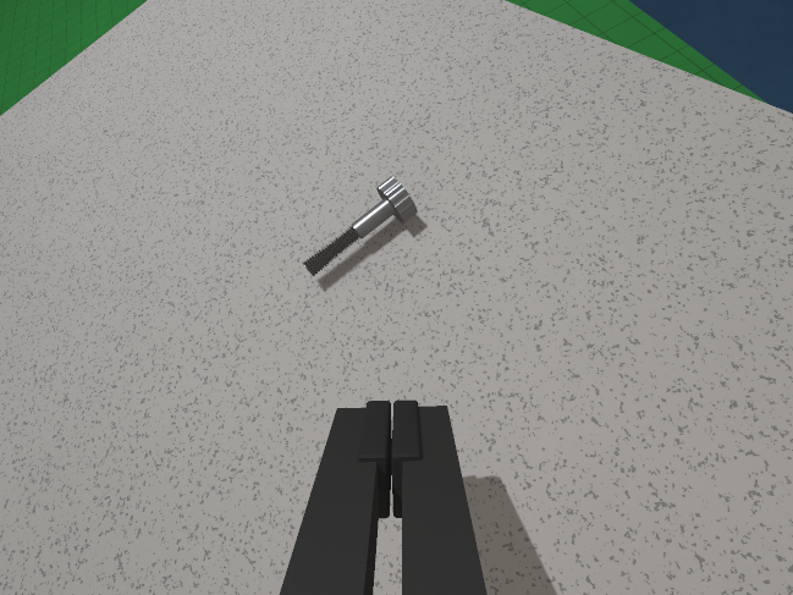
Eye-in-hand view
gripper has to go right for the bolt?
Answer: No.
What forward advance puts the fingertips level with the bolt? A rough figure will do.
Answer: 75 mm.
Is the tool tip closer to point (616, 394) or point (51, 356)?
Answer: Point (616, 394).
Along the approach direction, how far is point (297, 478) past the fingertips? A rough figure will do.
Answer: 29 mm.
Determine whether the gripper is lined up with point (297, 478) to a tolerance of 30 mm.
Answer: No.
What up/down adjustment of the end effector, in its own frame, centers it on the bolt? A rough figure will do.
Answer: 51 mm up.
